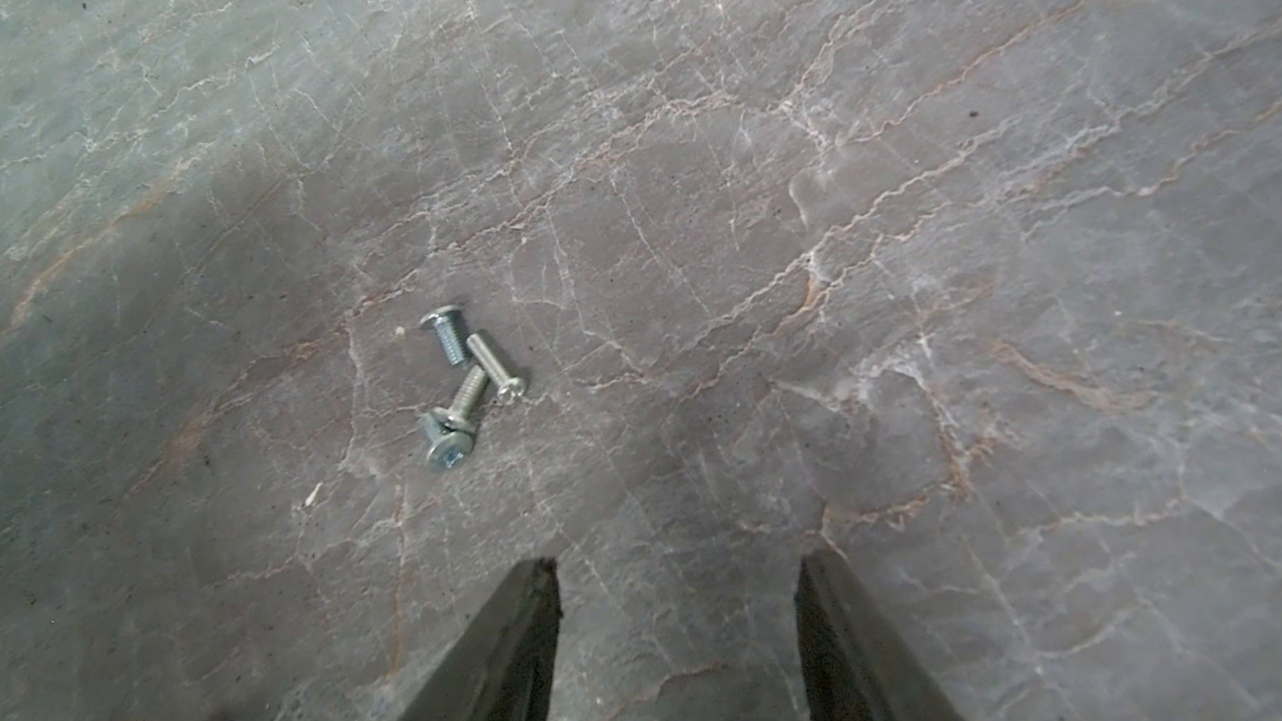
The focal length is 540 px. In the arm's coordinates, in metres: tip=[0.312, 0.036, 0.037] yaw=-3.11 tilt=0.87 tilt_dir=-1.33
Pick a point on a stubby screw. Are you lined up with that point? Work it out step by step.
Stubby screw: pixel (507, 383)
Where the gripper would land if it went straight down: (710, 585)
Gap right in the picture ~ -0.052 m
Gap up in the picture ~ 0.044 m
Picture right, in the arm's axes = (cos(yaw), sin(yaw)) = (cos(-3.11), sin(-3.11)) = (-1.000, -0.032)
Picture up, in the arm's axes = (-sin(yaw), cos(yaw)) = (0.032, -1.000)
Move = gap right * picture right + gap up * picture up = -0.052 * (-1.000, -0.032) + 0.044 * (0.032, -1.000) = (0.053, -0.042) m
New position = tip + move = (0.312, 0.036) + (0.053, -0.042) = (0.365, -0.006) m
Length of the move = sqrt(0.053**2 + (-0.042)**2) = 0.068 m
Lined up (within 0.02 m)? 0.068 >= 0.02, so no
